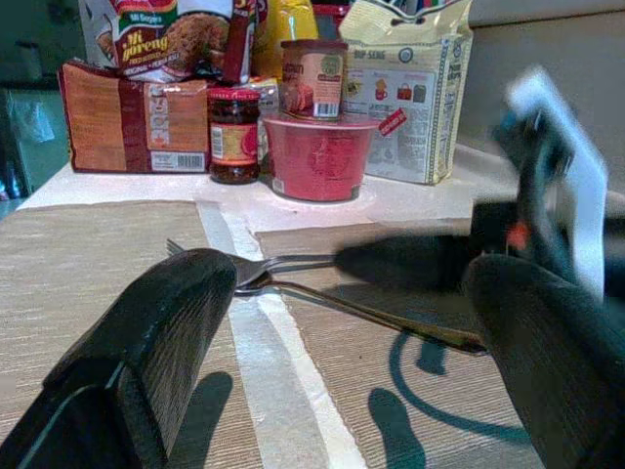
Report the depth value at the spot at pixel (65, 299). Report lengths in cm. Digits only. 23.0
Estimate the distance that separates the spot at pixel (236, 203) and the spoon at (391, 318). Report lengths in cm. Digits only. 23.0
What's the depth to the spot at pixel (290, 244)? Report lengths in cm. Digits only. 31.6
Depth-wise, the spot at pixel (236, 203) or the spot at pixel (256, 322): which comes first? spot at pixel (256, 322)
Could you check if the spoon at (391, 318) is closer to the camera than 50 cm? yes
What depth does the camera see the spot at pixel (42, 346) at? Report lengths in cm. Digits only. 19.2
